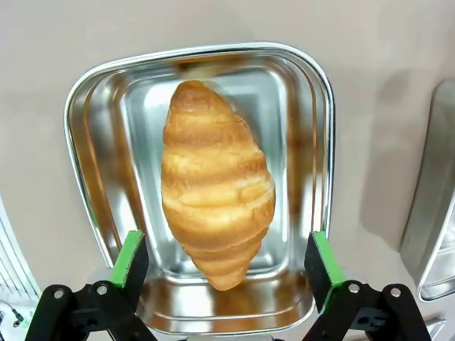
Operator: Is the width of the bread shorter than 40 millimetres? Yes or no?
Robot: No
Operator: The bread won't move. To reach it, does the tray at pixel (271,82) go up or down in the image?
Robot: down
